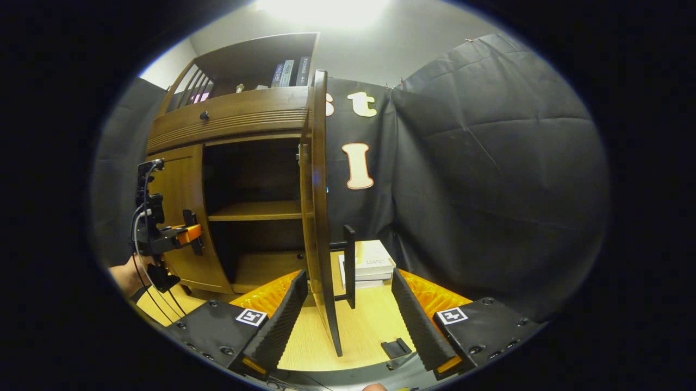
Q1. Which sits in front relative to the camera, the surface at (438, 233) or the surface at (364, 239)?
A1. the surface at (438, 233)

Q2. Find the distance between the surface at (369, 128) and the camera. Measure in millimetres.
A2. 1104 mm

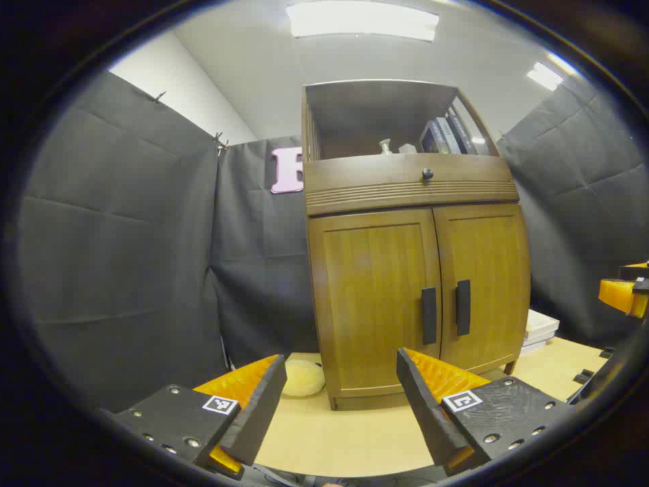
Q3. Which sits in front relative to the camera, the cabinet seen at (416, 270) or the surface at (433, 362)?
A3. the surface at (433, 362)

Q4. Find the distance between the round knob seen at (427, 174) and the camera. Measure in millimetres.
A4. 381 mm

